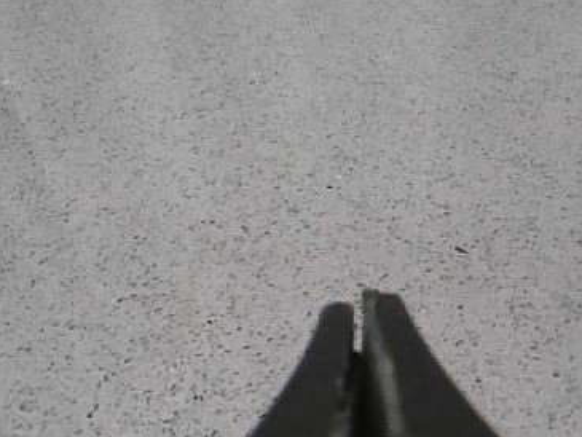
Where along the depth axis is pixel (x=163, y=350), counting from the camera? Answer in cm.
About 34.0 centimetres.

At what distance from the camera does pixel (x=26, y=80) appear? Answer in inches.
About 20.0 inches.

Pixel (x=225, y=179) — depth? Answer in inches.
About 16.4 inches.

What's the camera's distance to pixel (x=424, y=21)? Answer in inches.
About 20.3 inches.

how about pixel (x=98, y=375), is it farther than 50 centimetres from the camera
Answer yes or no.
No.

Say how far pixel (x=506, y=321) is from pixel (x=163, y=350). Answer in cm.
About 14.4 centimetres.

